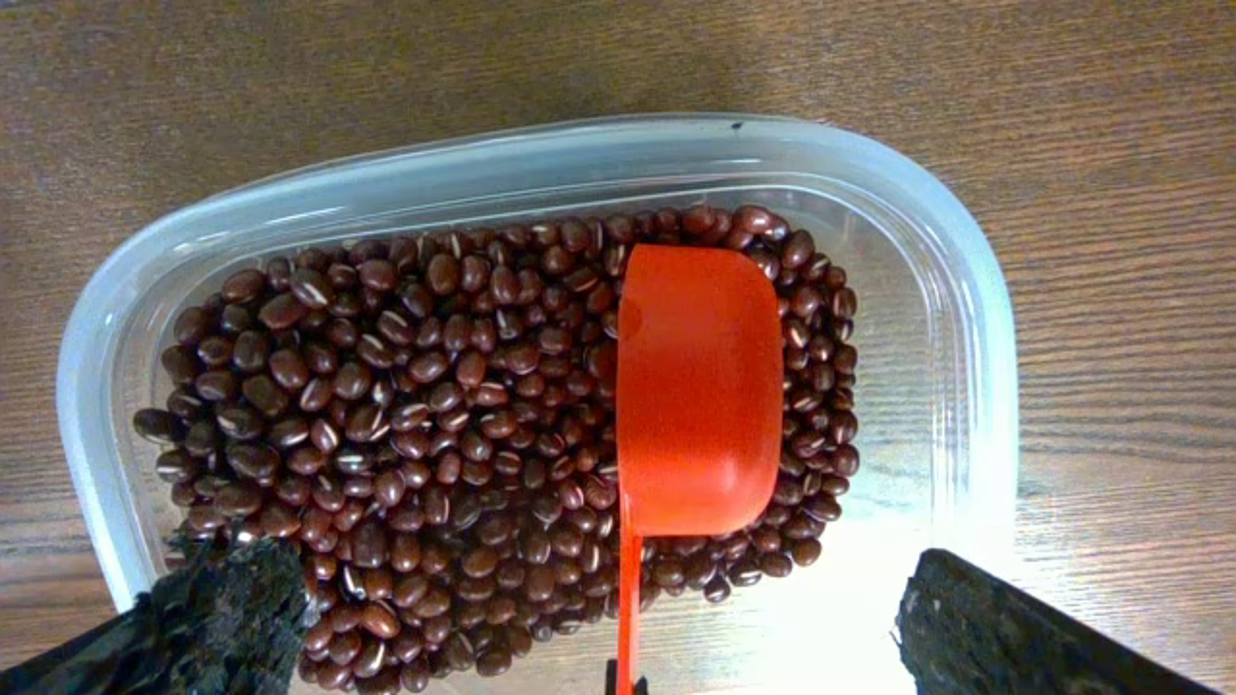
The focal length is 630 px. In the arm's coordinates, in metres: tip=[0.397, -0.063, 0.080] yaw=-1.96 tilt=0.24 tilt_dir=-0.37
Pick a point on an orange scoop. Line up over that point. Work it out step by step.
Orange scoop: at (698, 311)
Spot straight below the gripper: (612, 518)
Offset right in the image ≈ 0.014 m
Offset up in the image ≈ 0.037 m
Image right, in the arm's axes = (cos(yaw), sin(yaw)) = (cos(-1.96), sin(-1.96)) = (-0.379, -0.925)
Image up, in the arm's axes = (-sin(yaw), cos(yaw)) = (0.925, -0.379)
Move = offset right × image right + offset up × image up = 0.014 × (-0.379, -0.925) + 0.037 × (0.925, -0.379) = (0.029, -0.027) m
Goal = tip + move = (0.397, -0.063) + (0.029, -0.027) = (0.426, -0.090) m
Length of the move = √(0.029² + (-0.027)²) = 0.040 m
Lined up before moving (within 0.02 m)? 0.040 ≥ 0.02, so no
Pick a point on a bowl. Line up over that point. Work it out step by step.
Bowl: at (796, 638)
Spot straight below the gripper: (612, 518)
Offset right in the image ≈ 0.057 m
Offset up in the image ≈ -0.075 m
Image right, in the arm's axes = (cos(yaw), sin(yaw)) = (cos(-1.96), sin(-1.96)) = (-0.379, -0.925)
Image up, in the arm's axes = (-sin(yaw), cos(yaw)) = (0.925, -0.379)
Move = offset right × image right + offset up × image up = 0.057 × (-0.379, -0.925) + (-0.075) × (0.925, -0.379) = (-0.091, -0.024) m
Goal = tip + move = (0.397, -0.063) + (-0.091, -0.024) = (0.306, -0.087) m
Length of the move = √((-0.091)² + (-0.024)²) = 0.094 m
Lined up before moving (within 0.02 m)? 0.094 ≥ 0.02, so no
